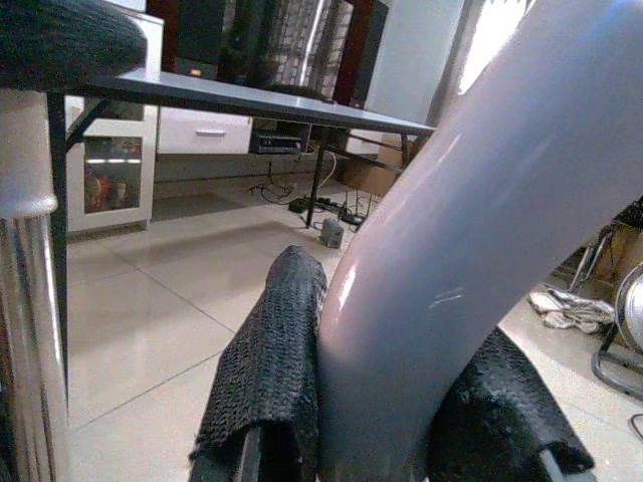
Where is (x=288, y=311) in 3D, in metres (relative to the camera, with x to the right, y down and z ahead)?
(-0.005, 0.012, 0.068)

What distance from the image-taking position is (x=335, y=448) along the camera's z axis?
0.207 feet

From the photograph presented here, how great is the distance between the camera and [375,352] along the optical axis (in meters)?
0.057

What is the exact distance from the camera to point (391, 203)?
0.199 ft

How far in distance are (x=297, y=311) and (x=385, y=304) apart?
1.8 cm

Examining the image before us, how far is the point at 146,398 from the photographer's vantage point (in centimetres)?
85.4

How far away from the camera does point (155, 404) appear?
84.5 cm

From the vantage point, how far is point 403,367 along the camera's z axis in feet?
0.186

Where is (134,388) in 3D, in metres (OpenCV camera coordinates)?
(-0.402, 0.323, 0.873)

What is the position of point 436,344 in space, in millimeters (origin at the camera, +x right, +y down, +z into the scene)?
(16, 15, 55)

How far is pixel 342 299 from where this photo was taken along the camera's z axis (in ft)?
0.199

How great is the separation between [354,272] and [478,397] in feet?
0.079

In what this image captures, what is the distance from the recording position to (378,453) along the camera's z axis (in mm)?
62

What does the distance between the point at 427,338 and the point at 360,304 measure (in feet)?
0.034

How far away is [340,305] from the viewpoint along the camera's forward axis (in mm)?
61
